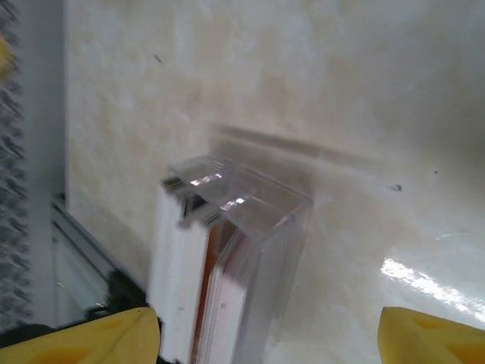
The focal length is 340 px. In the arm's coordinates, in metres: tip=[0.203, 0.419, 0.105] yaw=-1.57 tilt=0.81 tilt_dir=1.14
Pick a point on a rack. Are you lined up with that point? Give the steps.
Rack: pixel (262, 235)
Where the gripper would land if lowered vertically: (403, 249)
Gap right in the picture ≈ -0.038 m
Gap up in the picture ≈ 0.011 m
Picture right, in the arm's axes = (cos(yaw), sin(yaw)) = (cos(-1.57), sin(-1.57)) = (0.001, -1.000)
Picture up, in the arm's axes = (-sin(yaw), cos(yaw)) = (1.000, 0.001)
Move = gap right · picture right + gap up · picture up = -0.038 · (0.001, -1.000) + 0.011 · (1.000, 0.001) = (0.011, 0.038) m
New position = tip + move = (0.203, 0.419) + (0.011, 0.038) = (0.214, 0.457) m
Distance to move = √(0.011² + 0.038²) = 0.040 m
Lined up (within 0.02 m)? 0.040 ≥ 0.02, so no
